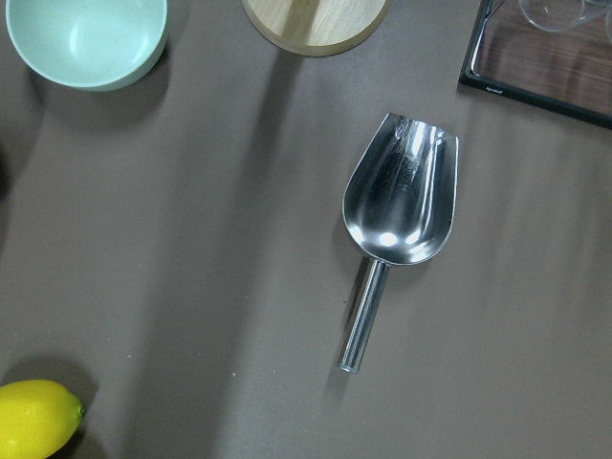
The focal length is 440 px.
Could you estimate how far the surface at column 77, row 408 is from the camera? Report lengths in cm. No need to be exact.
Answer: 38 cm
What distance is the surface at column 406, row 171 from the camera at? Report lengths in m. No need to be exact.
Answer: 0.40 m
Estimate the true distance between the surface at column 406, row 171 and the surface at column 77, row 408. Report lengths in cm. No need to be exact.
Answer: 35 cm
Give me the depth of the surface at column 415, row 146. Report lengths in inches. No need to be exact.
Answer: 16 in
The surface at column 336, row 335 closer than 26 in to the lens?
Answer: yes
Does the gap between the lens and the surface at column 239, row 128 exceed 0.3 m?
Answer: yes
